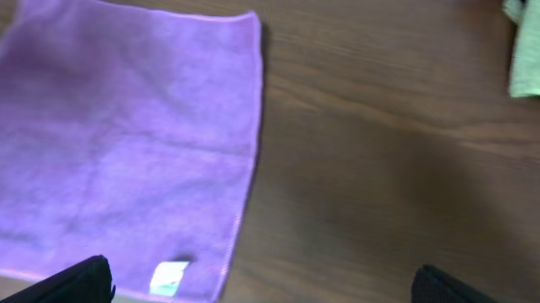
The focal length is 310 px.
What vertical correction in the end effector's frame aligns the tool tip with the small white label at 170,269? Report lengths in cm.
For the arm to point straight at the small white label at 170,269, its up/down shift in the gripper's frame is 10.9 centimeters down.
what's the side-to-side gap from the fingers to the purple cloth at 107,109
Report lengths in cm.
Roughly 15.3 centimeters to the left for the purple cloth at 107,109.
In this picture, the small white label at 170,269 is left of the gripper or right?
Left for the small white label at 170,269.
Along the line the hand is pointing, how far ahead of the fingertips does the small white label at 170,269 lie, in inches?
That'd be 5.1 inches.
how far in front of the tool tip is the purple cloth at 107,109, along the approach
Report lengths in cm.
Roughly 23.3 centimeters ahead of the tips.
